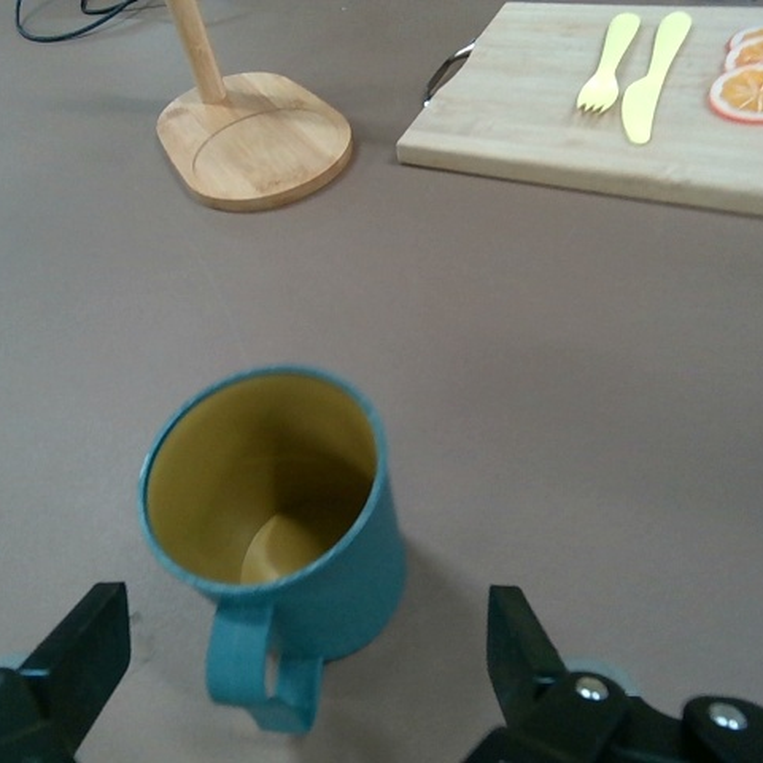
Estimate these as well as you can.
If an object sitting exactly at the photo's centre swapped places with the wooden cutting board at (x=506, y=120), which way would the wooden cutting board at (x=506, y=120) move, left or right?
Left.
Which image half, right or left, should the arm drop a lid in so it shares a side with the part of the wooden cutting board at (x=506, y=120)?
Right.
